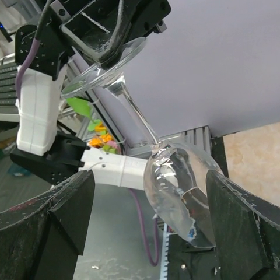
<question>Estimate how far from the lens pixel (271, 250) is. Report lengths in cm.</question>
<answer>Approximately 6.6 cm.</answer>
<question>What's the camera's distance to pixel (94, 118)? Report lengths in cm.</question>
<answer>Looks like 111.1 cm.</answer>
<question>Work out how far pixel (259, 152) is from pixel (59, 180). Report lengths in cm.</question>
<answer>The distance is about 49.2 cm.</answer>
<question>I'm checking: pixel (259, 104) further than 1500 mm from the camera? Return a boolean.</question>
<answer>false</answer>
